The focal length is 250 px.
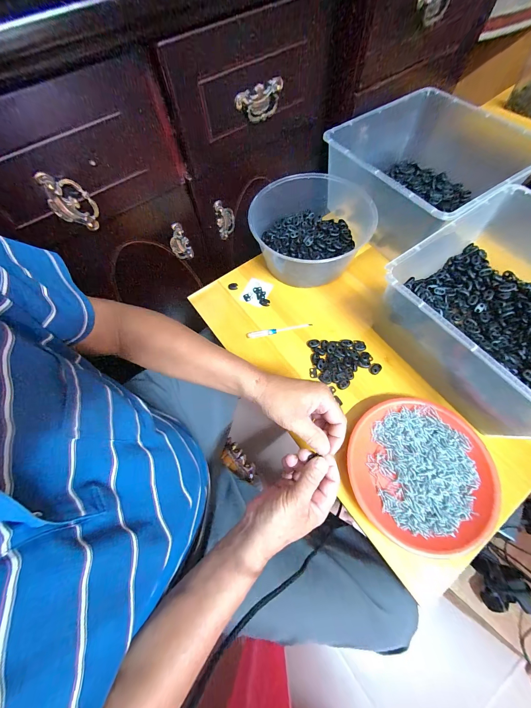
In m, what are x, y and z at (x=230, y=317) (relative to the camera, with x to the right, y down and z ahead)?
(-0.069, -0.072, 0.498)

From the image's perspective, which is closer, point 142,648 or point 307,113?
point 142,648

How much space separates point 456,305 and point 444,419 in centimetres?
22.4

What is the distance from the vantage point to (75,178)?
351mm

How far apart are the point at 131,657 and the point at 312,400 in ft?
1.073

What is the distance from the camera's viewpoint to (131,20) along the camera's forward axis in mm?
272

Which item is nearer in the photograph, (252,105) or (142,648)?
(142,648)

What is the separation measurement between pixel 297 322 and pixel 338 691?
974 millimetres

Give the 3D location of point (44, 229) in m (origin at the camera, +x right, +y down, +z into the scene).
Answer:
(-0.322, -0.181, 0.368)

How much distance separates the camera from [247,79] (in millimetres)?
388

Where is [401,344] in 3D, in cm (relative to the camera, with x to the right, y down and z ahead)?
(24.8, -1.7, 46.1)

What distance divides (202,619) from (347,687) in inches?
31.17

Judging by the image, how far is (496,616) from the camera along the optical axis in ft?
1.649

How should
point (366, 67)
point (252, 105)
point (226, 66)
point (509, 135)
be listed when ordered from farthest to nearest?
point (509, 135)
point (366, 67)
point (252, 105)
point (226, 66)

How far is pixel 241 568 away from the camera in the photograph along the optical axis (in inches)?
10.72

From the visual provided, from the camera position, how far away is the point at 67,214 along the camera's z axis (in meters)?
0.374

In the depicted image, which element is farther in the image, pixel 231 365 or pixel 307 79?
pixel 307 79

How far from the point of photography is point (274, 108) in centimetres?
42.4

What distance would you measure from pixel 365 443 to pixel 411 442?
0.067 m

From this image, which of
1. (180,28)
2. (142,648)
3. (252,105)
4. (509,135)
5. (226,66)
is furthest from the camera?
(509,135)

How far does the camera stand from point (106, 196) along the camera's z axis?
15.37 inches

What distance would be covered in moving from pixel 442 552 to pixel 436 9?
33.90 inches

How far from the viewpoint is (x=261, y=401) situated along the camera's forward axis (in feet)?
1.019
